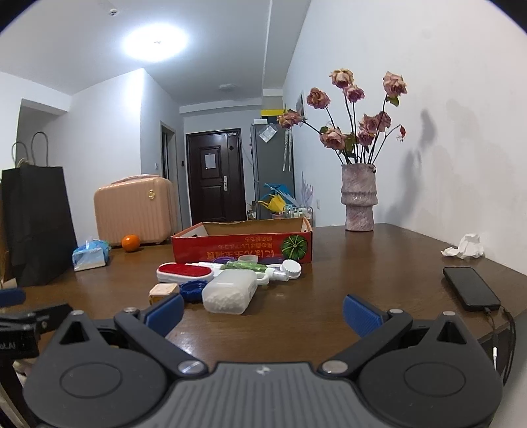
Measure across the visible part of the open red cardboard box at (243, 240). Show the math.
Actual size ≈ 31.7 cm
Opposite edges: (172, 240), (312, 240)
Size in pixels = 312 - 172 = 140 px
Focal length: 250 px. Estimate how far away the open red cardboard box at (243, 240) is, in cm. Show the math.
Depth = focal length × actual size / size in pixels = 250 × 31.7 / 140 = 56.6 cm
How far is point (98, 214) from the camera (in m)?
0.75
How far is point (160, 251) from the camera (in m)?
0.72
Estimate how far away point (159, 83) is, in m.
3.04
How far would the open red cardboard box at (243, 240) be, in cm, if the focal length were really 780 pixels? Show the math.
Depth = focal length × actual size / size in pixels = 780 × 31.7 / 140 = 176.6 cm
